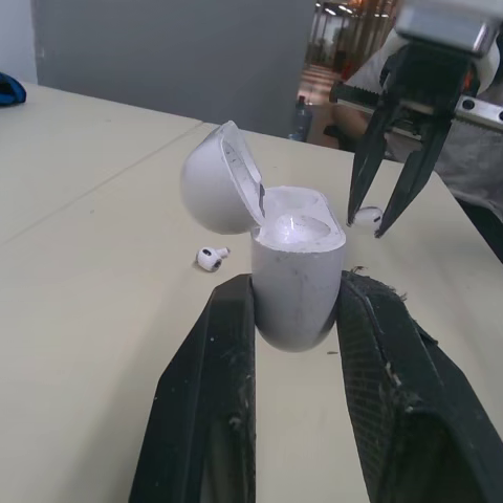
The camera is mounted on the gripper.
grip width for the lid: 18 mm
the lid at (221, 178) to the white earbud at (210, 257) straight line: 201 mm
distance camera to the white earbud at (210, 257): 283 mm
